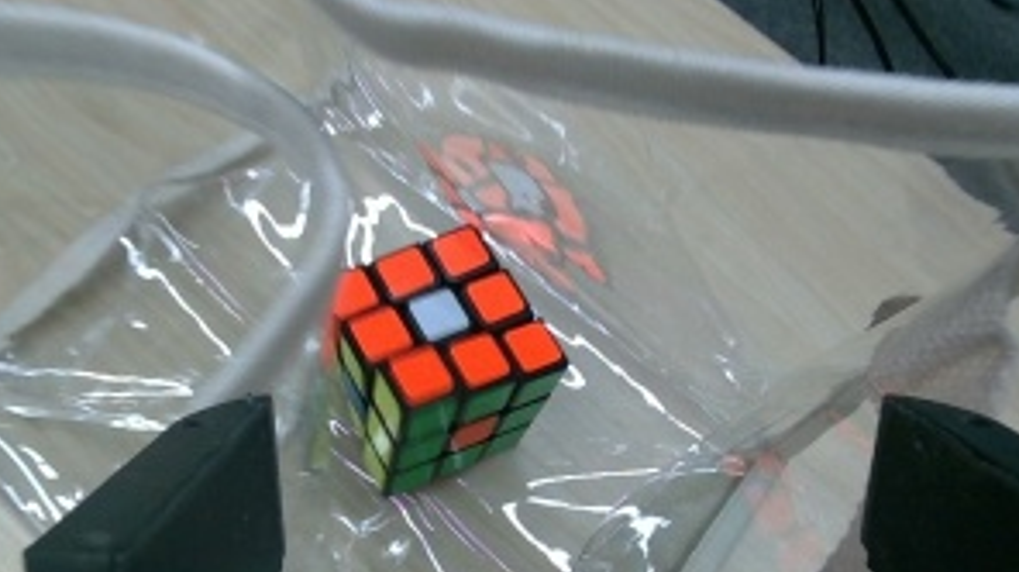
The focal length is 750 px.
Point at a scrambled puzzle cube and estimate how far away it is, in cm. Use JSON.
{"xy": [445, 356], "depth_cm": 22.7}
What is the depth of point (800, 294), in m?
0.314
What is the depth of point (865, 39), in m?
1.278
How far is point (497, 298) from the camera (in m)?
0.234
